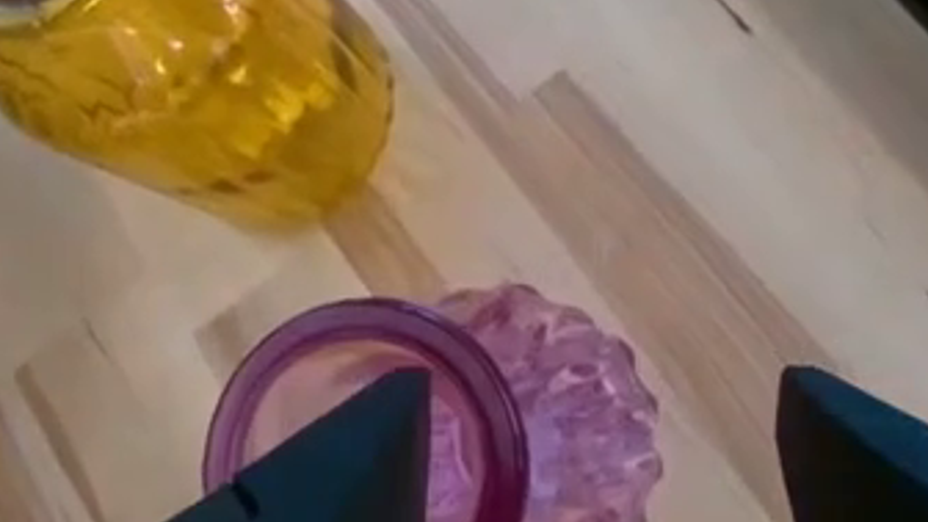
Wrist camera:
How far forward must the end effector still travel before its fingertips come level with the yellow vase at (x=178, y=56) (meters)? That'd be 0.055 m.
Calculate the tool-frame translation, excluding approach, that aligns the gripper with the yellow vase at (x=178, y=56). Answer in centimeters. Move the gripper 6.8 cm to the left and 3.4 cm up.
